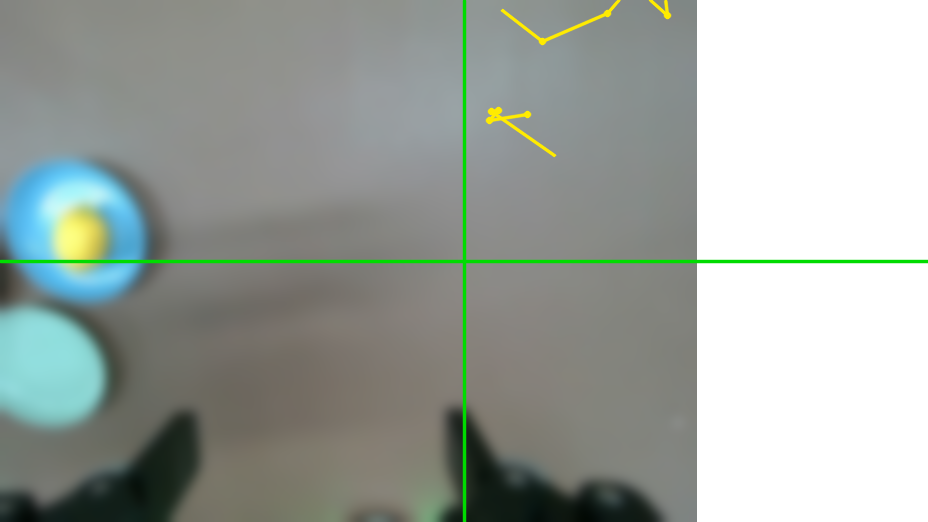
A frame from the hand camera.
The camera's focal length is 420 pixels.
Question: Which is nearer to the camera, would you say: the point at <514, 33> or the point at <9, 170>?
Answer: The point at <514, 33>.

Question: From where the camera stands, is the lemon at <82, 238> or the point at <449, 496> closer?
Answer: The lemon at <82, 238>.

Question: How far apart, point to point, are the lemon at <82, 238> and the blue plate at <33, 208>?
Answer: 4.5 in.

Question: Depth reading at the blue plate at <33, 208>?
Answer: 23.0 in.

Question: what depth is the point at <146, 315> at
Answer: 24.8 in.

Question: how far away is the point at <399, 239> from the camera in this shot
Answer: 22.8 in.

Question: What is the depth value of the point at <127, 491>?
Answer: 4.0 in.

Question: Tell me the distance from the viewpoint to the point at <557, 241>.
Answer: 22.4 in.

